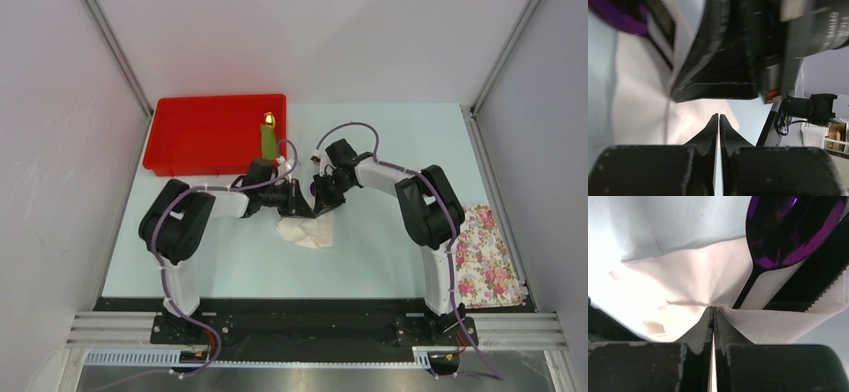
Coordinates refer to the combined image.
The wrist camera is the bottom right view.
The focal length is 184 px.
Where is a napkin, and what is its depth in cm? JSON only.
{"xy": [689, 277], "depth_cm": 14.8}
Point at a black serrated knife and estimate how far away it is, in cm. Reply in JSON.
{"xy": [825, 281], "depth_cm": 9.3}
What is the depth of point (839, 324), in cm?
10.2
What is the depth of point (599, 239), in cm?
20.0
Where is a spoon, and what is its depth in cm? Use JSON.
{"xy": [795, 218], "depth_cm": 8.5}
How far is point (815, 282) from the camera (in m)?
0.096
